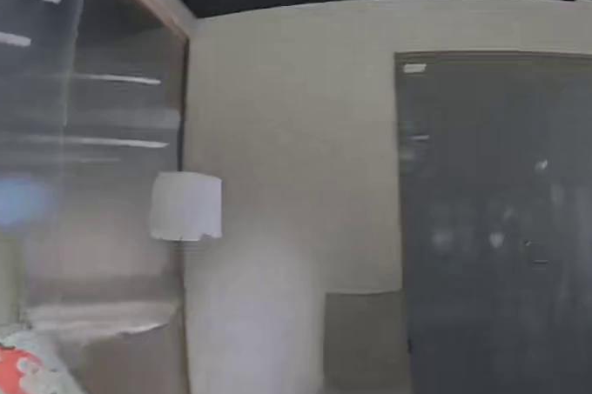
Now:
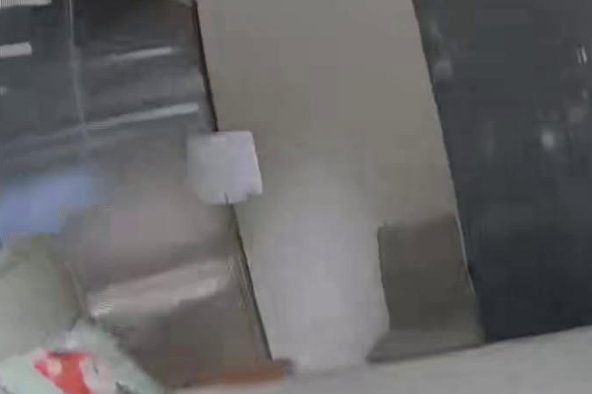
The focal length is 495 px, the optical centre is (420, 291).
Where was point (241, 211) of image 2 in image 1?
[189, 258]
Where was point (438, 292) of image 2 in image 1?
[376, 364]
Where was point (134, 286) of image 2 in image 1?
[75, 305]
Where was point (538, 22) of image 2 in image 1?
[507, 125]
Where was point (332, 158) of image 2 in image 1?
[288, 222]
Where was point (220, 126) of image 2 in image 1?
[187, 168]
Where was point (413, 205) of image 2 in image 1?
[359, 279]
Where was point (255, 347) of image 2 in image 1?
[179, 391]
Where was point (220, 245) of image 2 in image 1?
[161, 287]
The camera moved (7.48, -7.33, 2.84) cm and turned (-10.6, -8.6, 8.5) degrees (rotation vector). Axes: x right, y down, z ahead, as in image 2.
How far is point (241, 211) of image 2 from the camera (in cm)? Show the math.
Match in image 1: (189, 258)
Lens distortion: too large to triangulate
Depth ~ 296.6 cm
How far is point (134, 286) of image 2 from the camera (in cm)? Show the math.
Match in image 1: (75, 305)
Lens distortion: too large to triangulate
Depth ~ 194.9 cm
